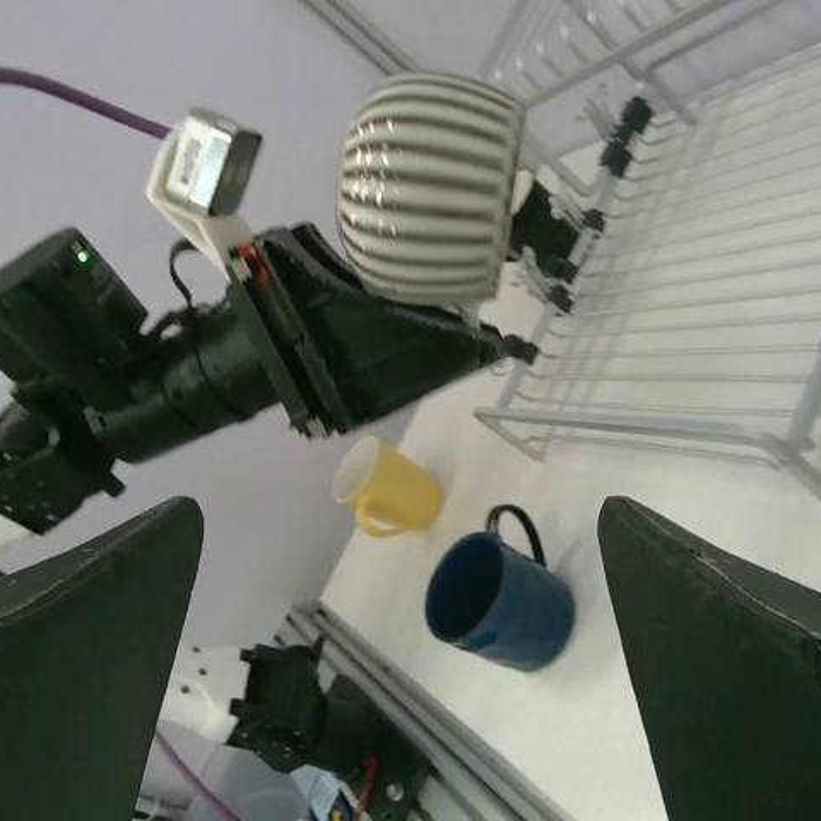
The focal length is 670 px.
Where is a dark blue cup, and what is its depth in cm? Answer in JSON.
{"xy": [496, 606], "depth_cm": 47.4}
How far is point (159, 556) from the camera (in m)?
0.124
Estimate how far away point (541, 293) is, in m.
0.660
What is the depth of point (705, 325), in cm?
56.5
